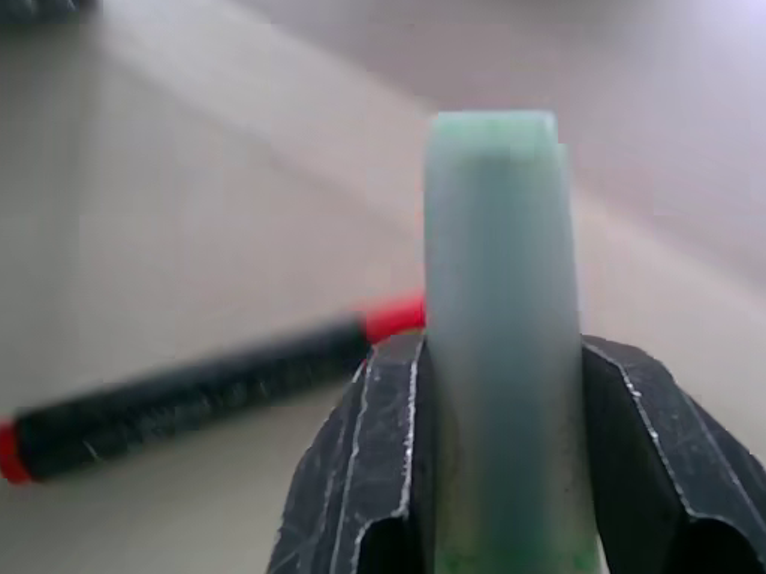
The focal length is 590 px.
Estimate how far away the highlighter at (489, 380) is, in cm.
8.5
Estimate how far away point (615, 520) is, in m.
0.075
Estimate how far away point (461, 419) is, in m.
0.083
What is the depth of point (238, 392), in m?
0.161
